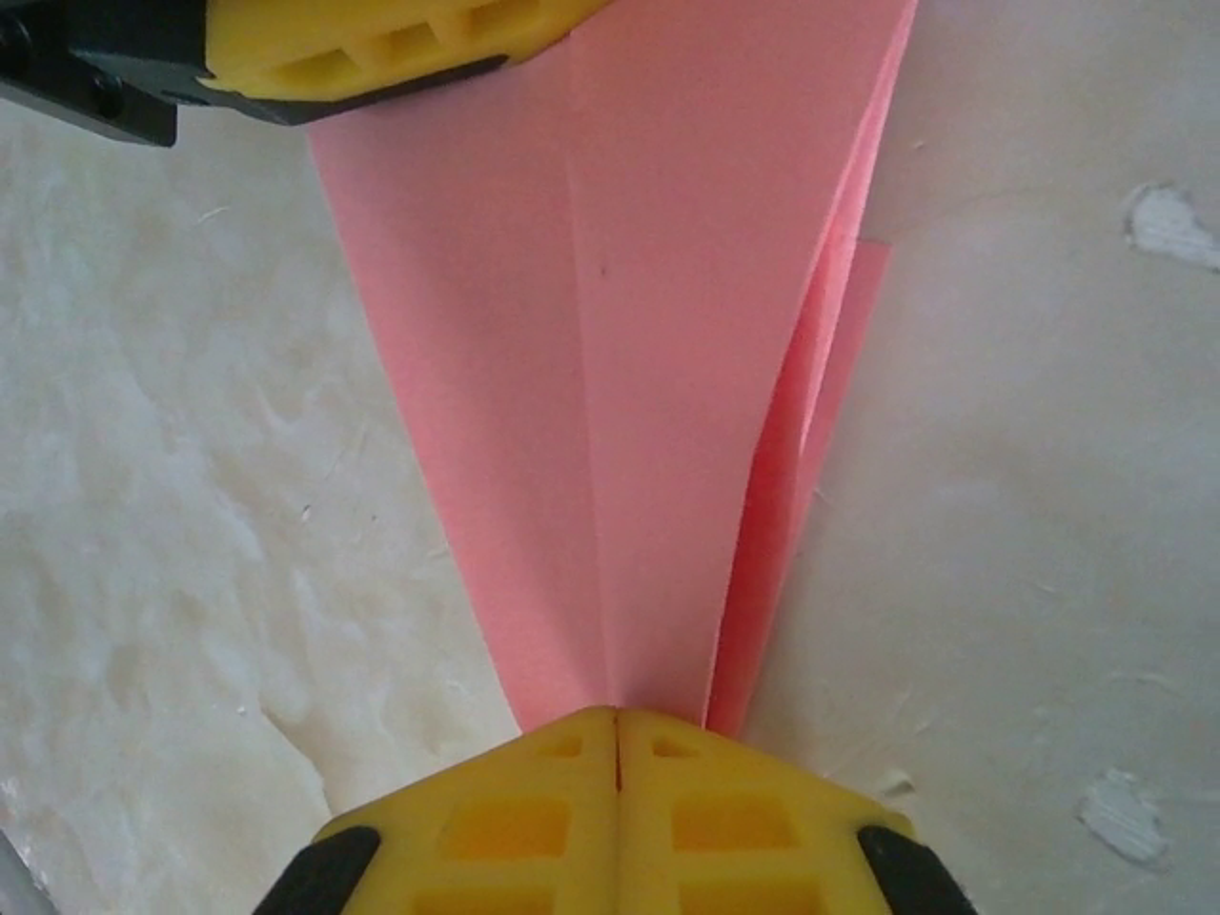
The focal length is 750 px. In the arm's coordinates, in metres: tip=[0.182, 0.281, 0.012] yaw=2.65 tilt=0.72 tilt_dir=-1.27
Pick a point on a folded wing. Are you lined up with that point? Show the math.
Folded wing: at (610, 344)
Spot straight below the gripper: (631, 739)
Gap right in the image: about -0.001 m
Gap up in the image: about 0.051 m
Image right, in the arm's axes = (cos(yaw), sin(yaw)) = (cos(2.65), sin(2.65)) = (-0.882, 0.472)
Image up, in the arm's axes = (-sin(yaw), cos(yaw)) = (-0.472, -0.882)
Move = gap right * image right + gap up * image up = -0.001 * (-0.882, 0.472) + 0.051 * (-0.472, -0.882) = (-0.023, -0.045) m
Target = tip + move = (0.182, 0.281) + (-0.023, -0.045) = (0.159, 0.236) m
Length of the move = sqrt((-0.023)^2 + (-0.045)^2) = 0.051 m
Lined up (within 0.02 m)? 0.051 >= 0.02, so no
